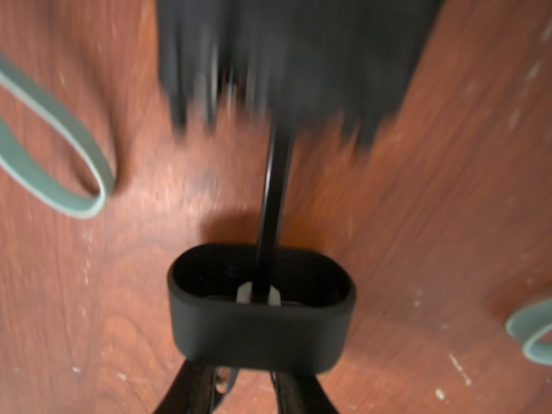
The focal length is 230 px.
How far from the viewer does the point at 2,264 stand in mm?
89

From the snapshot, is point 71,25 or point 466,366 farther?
point 466,366

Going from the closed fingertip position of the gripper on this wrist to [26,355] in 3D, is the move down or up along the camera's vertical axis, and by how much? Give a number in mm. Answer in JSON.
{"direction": "down", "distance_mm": 24}

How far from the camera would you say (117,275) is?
9.0 centimetres

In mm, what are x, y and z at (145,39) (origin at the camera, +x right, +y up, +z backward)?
(-37, 44, -61)

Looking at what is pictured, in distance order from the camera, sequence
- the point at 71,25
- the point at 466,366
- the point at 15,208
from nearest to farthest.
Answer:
the point at 71,25
the point at 15,208
the point at 466,366

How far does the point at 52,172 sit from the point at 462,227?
0.139m

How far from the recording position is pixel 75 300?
0.095 meters

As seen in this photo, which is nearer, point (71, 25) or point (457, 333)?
point (71, 25)

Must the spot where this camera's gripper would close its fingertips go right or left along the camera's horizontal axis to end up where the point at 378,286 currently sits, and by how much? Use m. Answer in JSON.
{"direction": "right", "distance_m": 0.047}

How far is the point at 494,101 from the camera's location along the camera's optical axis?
68mm

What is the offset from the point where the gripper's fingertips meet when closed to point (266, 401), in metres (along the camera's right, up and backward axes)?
(0.005, -0.038, -0.019)

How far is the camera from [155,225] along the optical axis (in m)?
0.081

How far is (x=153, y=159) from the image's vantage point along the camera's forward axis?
72 mm

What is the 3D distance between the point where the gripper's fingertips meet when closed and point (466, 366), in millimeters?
87

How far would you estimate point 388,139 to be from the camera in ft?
0.231

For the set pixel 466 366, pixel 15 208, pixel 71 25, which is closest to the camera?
pixel 71 25

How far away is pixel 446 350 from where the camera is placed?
0.328ft

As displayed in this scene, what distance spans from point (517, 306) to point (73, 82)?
0.535 feet

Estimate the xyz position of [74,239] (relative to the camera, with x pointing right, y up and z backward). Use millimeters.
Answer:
(-81, -12, -84)

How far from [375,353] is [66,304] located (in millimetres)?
137

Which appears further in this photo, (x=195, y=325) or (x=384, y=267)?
(x=384, y=267)

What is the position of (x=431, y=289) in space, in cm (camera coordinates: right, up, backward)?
(5.4, -2.7, -8.9)

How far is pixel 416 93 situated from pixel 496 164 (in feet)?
0.102

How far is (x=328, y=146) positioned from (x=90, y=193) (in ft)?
0.275

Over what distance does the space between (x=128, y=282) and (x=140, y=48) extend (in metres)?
0.081

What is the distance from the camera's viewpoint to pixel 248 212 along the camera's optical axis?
0.079 meters
